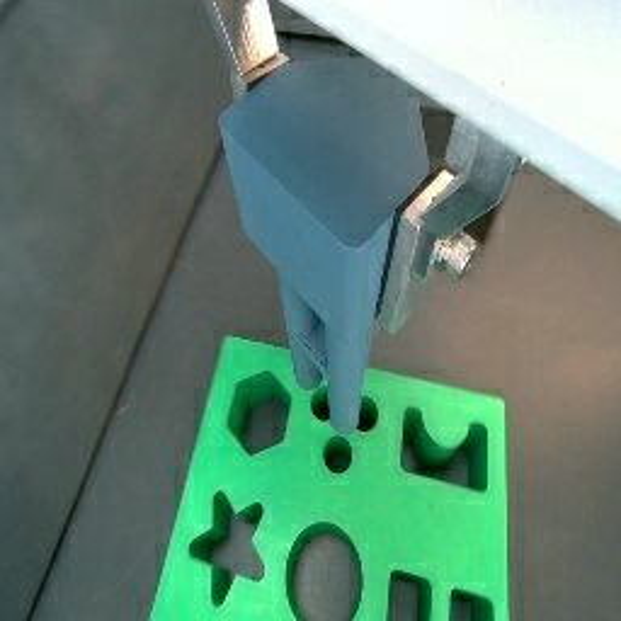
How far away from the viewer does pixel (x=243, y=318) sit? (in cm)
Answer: About 39.4 cm.
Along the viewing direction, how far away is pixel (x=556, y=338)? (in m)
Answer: That's 0.358 m.
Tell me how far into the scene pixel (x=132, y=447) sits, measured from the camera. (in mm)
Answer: Its depth is about 353 mm.
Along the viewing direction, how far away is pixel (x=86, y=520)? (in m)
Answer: Maybe 0.333 m.
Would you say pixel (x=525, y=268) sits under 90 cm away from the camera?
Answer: yes
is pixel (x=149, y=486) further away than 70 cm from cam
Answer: no
